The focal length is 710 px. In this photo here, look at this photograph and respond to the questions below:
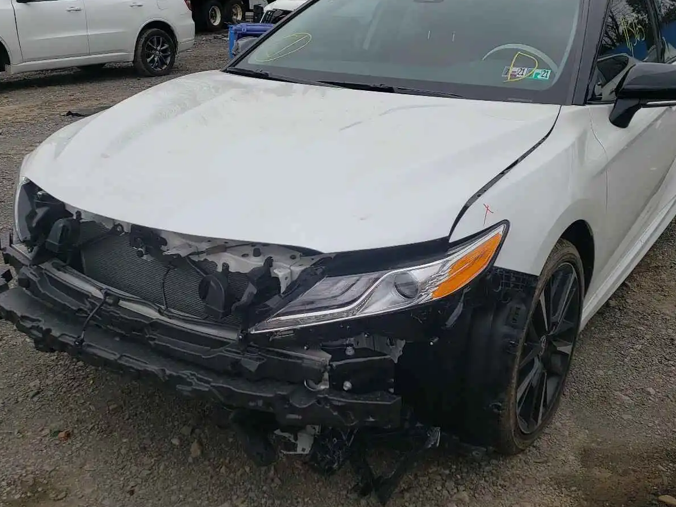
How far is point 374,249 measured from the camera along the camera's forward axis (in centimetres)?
198

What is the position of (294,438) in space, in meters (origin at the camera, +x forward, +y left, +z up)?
(2.18, 0.13, -0.56)

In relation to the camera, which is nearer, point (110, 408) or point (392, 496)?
point (392, 496)

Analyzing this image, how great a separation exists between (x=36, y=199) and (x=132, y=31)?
9.26 metres

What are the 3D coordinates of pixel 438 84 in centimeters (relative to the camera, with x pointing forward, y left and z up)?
(295, -42, 71)

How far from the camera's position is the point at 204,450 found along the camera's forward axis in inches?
104

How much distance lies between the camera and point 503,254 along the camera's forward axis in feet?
7.04

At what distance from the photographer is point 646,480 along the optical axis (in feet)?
8.42

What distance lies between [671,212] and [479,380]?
8.68 feet

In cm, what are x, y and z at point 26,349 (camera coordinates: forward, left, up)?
(329, 143, -44)

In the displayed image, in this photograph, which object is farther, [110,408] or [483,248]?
[110,408]

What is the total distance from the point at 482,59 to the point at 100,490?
2243 millimetres

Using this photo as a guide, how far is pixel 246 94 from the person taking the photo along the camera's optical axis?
3055mm

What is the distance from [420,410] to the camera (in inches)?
88.0

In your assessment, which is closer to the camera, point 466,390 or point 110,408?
point 466,390

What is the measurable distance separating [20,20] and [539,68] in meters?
8.71

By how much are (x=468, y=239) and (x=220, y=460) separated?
1247 millimetres

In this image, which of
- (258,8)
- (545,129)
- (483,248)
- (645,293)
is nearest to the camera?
(483,248)

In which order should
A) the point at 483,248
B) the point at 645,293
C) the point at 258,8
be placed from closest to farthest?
the point at 483,248 → the point at 645,293 → the point at 258,8

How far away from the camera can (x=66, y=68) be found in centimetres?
1048

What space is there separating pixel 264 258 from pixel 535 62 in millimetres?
1578

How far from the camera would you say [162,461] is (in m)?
2.60

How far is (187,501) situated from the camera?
2.43 m
